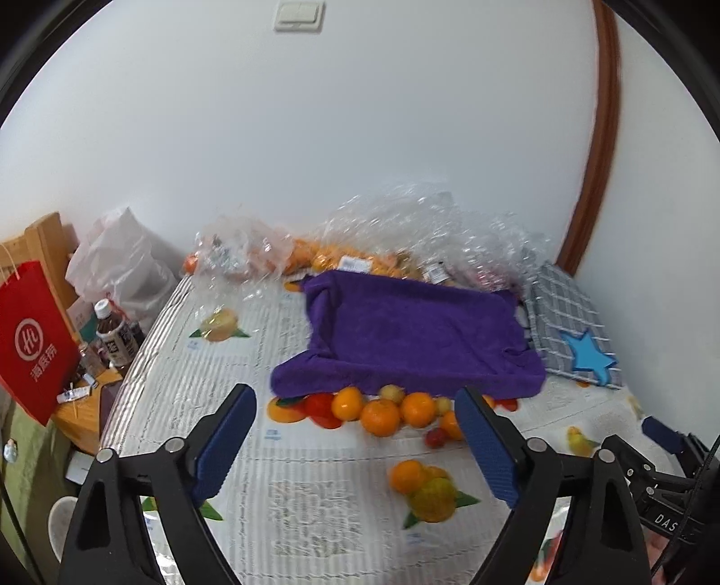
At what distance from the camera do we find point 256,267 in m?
0.412

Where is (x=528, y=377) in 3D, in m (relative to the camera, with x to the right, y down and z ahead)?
(0.234, 0.089, 0.315)

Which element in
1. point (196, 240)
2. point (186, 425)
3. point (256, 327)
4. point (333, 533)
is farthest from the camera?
point (196, 240)

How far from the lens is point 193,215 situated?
0.508 meters

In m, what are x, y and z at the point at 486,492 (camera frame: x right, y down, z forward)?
(0.137, 0.190, 0.220)

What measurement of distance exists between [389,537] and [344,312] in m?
0.315

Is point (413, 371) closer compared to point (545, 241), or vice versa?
point (413, 371)

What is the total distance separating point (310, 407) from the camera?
28.6 cm

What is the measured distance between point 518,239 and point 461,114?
29.2 centimetres

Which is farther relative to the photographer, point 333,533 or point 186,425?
point 186,425

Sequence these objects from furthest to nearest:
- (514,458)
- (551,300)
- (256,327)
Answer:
1. (551,300)
2. (256,327)
3. (514,458)

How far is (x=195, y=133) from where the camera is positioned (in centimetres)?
40.5

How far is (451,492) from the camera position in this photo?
22.1 cm

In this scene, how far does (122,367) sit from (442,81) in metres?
0.799

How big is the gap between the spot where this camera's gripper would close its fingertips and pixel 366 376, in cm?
17.7

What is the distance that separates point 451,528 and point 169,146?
766mm

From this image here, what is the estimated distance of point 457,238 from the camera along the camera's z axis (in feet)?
1.726

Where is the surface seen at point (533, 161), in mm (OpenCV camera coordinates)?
(441, -372, 506)

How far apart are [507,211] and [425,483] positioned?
0.631 meters

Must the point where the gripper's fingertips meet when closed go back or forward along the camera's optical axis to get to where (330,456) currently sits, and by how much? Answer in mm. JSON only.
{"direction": "forward", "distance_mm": 115}

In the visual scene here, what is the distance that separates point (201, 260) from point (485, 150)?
0.606 metres

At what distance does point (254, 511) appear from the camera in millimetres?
183

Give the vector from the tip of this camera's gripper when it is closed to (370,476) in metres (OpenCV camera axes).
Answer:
(0.014, 0.124, 0.102)

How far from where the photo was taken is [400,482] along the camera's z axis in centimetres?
21.1

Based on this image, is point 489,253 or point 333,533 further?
point 489,253

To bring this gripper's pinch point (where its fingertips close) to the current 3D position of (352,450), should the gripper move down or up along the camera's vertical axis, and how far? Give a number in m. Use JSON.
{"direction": "down", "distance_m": 0.104}

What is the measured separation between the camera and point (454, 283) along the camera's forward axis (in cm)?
50.8
